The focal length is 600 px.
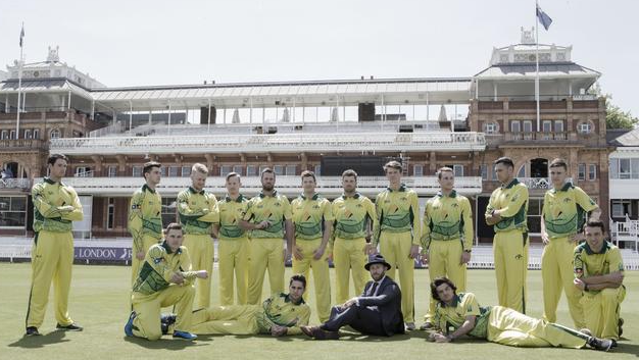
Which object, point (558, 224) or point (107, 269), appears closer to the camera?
point (558, 224)

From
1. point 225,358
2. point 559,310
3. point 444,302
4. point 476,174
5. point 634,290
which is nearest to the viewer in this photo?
point 225,358

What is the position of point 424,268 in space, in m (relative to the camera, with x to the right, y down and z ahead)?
(4.67, 3.97, 26.88)

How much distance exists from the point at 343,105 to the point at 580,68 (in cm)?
1769

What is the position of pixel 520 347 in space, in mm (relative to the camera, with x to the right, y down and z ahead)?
(2373, 1981, 7123)

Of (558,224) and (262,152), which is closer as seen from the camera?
(558,224)

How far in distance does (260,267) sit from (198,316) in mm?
1532

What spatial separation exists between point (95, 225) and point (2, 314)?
3649cm

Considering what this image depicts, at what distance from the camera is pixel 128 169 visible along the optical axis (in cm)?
4489

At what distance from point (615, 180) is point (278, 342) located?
3934cm

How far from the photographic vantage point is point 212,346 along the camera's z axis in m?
7.21

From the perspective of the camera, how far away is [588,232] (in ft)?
25.7

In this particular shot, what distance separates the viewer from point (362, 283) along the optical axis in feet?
31.4

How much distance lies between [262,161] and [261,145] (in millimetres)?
1715

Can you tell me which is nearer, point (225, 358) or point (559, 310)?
point (225, 358)

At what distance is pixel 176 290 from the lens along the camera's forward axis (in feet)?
26.0

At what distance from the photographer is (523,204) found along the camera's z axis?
904 cm

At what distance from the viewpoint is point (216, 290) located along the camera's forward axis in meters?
15.3

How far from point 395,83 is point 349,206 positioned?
38.2 m

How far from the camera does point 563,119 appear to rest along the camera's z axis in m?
41.4

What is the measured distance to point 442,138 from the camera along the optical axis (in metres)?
40.6

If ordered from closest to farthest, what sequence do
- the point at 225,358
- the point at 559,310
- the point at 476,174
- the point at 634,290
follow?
the point at 225,358, the point at 559,310, the point at 634,290, the point at 476,174

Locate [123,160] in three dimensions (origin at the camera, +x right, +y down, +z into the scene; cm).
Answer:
(-1456, -144, 4448)
